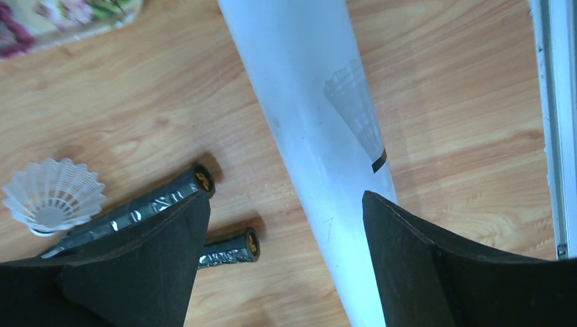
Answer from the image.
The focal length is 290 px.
is the floral tray at x=43, y=24 more right than the gripper fingers
nope
How far laterally do the gripper fingers have to travel to be aligned with the white tube at x=293, y=34, in m? Round it. Positive means right.
+0.01
